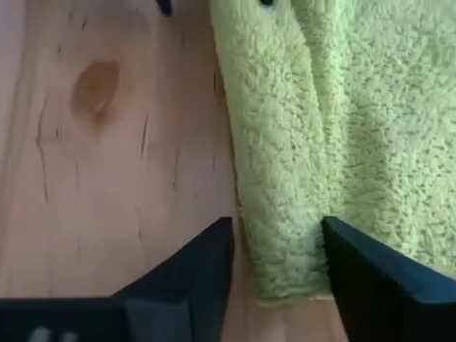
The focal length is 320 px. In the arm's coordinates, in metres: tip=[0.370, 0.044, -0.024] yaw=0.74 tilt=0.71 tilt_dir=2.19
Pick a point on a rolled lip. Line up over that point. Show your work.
Rolled lip: pixel (269, 195)
Spot straight below the gripper: (277, 230)
Error right in the picture ≈ -0.005 m
Error up in the picture ≈ 0.009 m
Picture right, in the arm's axes = (cos(yaw), sin(yaw)) = (cos(0.74), sin(0.74)) = (0.738, 0.674)
Picture up, in the arm's axes = (-sin(yaw), cos(yaw)) = (-0.674, 0.738)
Move = error right · picture right + error up · picture up = -0.005 · (0.738, 0.674) + 0.009 · (-0.674, 0.738) = (-0.010, 0.003) m
Target = tip + move = (0.370, 0.044) + (-0.010, 0.003) = (0.360, 0.047) m
Length of the move = √((-0.010)² + 0.003²) = 0.010 m
Lined up before the move (within 0.02 m)? 0.010 < 0.02, so yes
